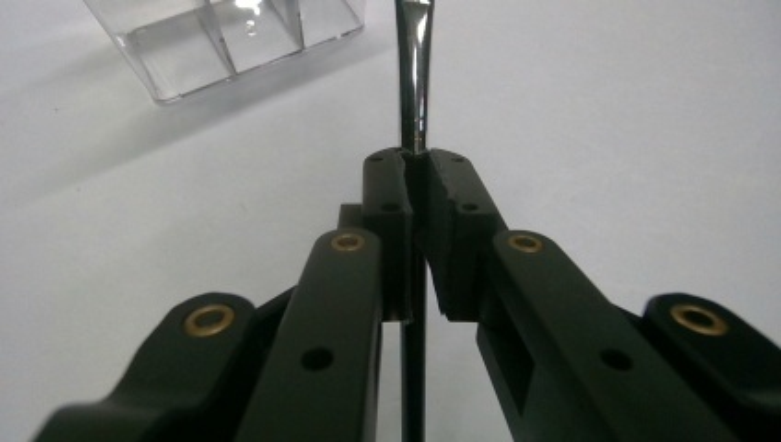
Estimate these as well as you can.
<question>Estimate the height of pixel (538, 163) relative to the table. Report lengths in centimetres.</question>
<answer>It's 0.0 centimetres up.</answer>
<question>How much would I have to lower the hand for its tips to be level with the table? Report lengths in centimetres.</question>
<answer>I'd estimate 8.3 centimetres.</answer>
